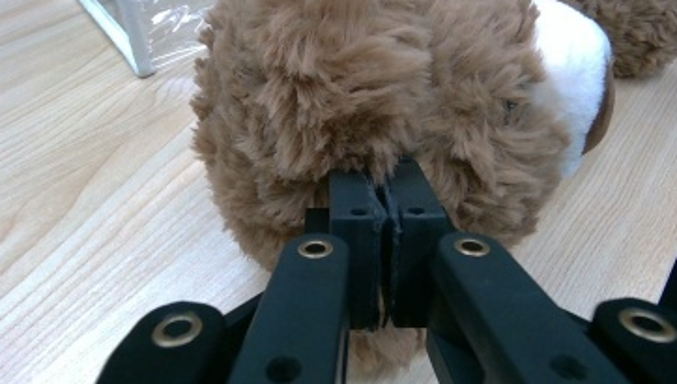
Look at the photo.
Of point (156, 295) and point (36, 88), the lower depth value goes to point (156, 295).
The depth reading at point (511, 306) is 61 mm.
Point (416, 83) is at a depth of 100 mm.
